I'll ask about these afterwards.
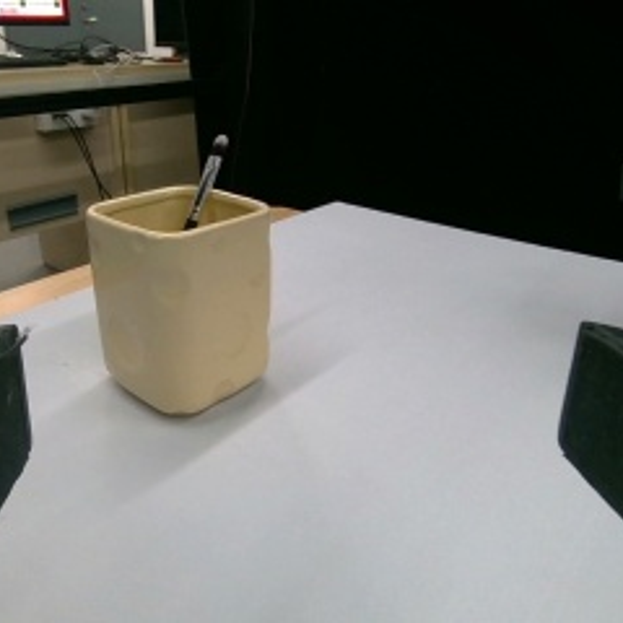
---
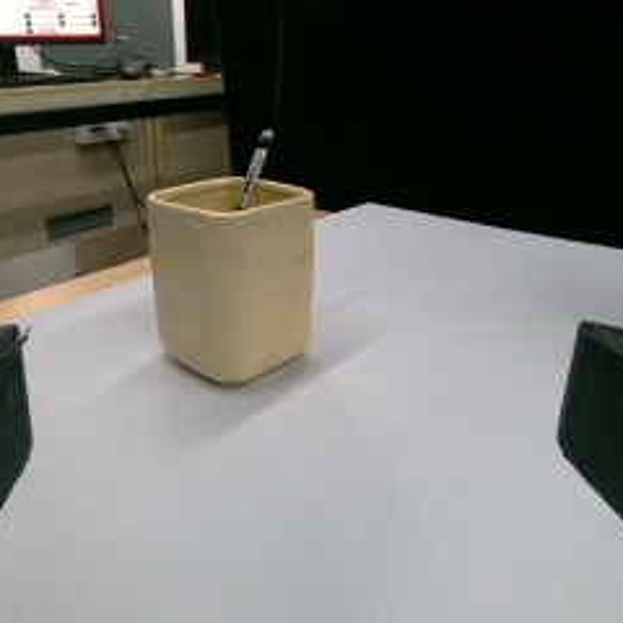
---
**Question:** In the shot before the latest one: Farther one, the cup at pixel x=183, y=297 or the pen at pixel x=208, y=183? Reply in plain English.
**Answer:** Farther: the pen

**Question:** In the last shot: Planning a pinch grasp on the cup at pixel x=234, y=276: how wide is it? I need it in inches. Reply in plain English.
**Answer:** I'd put it at 3.8 inches.

